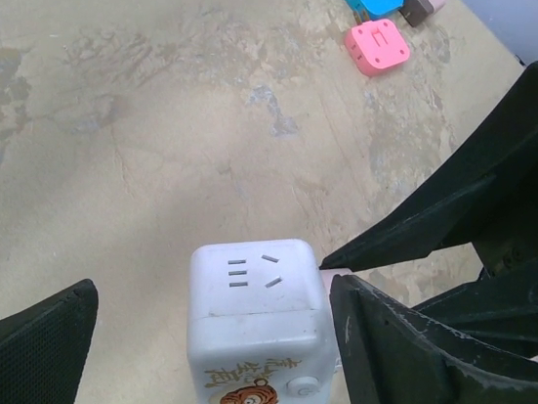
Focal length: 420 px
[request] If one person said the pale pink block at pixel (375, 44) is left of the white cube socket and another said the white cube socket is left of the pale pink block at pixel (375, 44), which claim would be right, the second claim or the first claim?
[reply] the second claim
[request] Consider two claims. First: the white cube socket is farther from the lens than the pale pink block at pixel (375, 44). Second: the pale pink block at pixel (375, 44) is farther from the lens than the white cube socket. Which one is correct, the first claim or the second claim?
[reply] the second claim
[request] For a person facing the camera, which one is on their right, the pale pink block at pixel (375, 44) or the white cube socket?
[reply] the white cube socket
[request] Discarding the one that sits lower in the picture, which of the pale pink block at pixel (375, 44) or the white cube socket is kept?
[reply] the pale pink block
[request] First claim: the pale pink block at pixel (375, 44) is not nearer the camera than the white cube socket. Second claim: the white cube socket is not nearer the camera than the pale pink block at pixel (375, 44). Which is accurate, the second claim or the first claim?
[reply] the first claim
